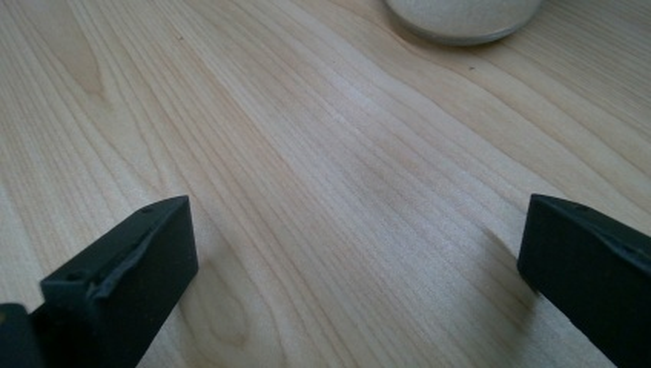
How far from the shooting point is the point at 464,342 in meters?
0.115

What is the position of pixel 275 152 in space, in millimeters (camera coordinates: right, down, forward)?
(-22, -14, 153)

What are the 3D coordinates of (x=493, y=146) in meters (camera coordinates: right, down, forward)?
(0.075, -0.017, 0.149)

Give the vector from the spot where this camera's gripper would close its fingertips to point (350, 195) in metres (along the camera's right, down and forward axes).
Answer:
(0.002, -0.002, 0.029)

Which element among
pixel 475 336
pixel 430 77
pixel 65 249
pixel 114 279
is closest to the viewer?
pixel 114 279

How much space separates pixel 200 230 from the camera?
0.451ft

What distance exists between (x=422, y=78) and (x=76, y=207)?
0.172 metres

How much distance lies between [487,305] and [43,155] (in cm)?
20.6

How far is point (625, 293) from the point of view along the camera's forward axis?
2.49 inches

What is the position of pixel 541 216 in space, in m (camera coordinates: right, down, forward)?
(0.056, 0.009, 0.086)

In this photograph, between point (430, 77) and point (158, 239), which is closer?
point (158, 239)

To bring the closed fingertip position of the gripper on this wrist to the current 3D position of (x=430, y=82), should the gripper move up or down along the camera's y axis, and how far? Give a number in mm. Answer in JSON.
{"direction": "up", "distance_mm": 57}

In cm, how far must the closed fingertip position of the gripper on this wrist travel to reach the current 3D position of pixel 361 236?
2.7

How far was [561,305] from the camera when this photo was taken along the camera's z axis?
8.0 cm

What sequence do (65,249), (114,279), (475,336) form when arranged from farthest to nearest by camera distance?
(65,249)
(475,336)
(114,279)

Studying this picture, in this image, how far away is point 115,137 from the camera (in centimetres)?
16.1

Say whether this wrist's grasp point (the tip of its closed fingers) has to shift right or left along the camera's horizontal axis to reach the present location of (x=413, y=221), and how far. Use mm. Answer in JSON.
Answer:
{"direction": "right", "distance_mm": 27}

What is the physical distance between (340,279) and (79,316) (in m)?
0.086

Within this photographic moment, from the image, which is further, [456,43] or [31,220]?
[456,43]

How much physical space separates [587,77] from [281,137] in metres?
0.152

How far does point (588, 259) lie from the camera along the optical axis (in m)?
0.071

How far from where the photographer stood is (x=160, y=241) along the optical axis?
7.6cm

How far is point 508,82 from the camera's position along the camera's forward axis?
0.164 metres

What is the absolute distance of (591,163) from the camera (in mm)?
142

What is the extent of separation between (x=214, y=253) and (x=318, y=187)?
0.165 ft

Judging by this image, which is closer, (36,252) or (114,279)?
(114,279)

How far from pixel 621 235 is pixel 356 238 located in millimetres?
82
